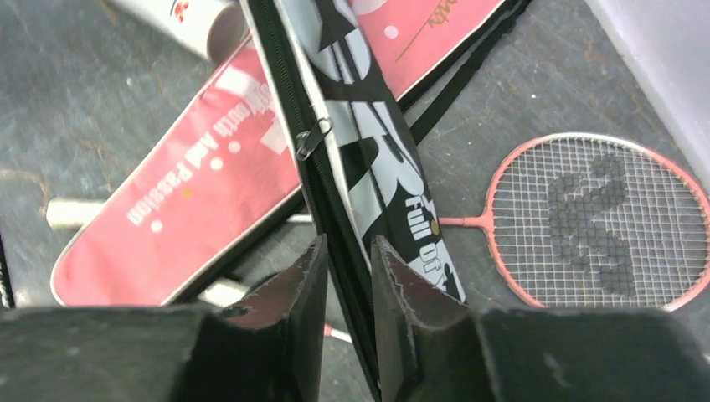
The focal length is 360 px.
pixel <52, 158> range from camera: 37.9 cm
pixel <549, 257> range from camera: 36.4 cm
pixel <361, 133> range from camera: 22.4 cm
